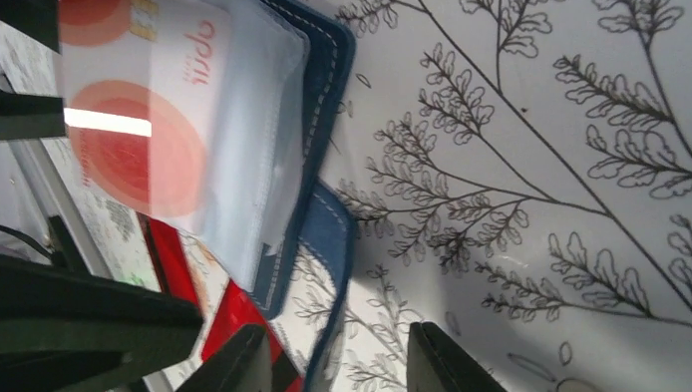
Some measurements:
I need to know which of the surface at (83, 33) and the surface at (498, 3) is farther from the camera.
the surface at (83, 33)

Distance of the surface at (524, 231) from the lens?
about 3 inches

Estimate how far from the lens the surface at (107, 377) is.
about 3 inches

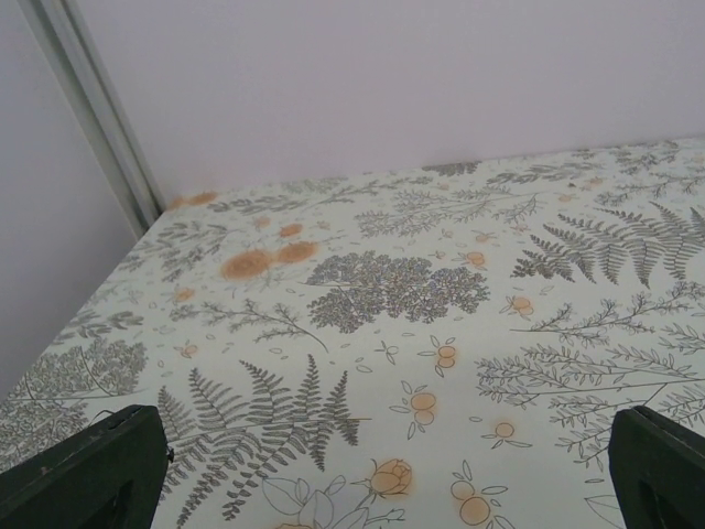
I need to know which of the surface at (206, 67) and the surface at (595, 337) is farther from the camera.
the surface at (206, 67)

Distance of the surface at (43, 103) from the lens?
about 16 inches

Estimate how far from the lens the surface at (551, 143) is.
about 18 inches

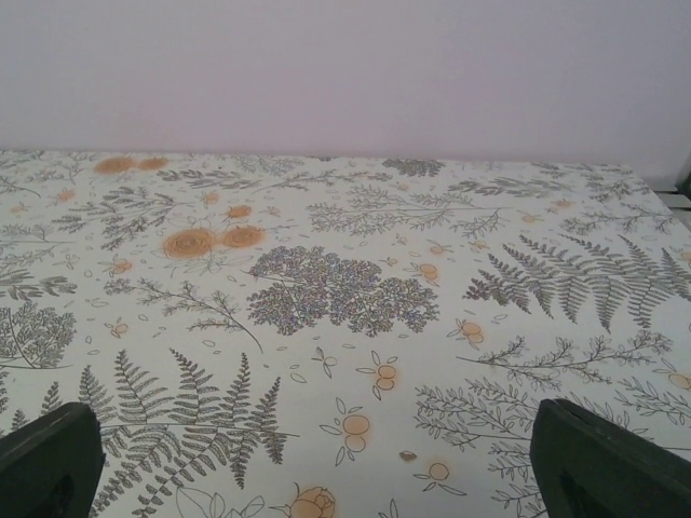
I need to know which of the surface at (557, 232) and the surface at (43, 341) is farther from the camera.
the surface at (557, 232)

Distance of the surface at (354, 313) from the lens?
about 11 inches

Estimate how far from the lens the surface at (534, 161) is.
about 18 inches

